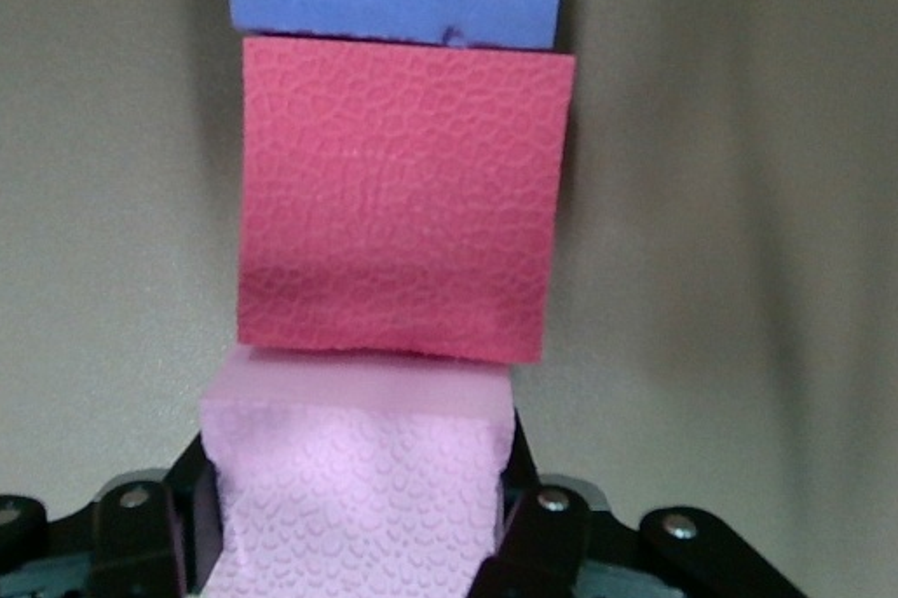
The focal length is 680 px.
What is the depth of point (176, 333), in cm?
18.8
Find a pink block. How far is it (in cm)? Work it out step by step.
Pixel: (400, 161)
Edges: (244, 190), (554, 209)
Span in pixels = sqrt((554 - 244)^2 + (209 - 190)^2) = 311 px
True span: about 5.9 cm
Distance from the camera = focal length * true span / span in pixels = 680 * 5.9 / 311 = 12.9 cm
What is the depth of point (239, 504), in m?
0.126
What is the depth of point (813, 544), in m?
0.210
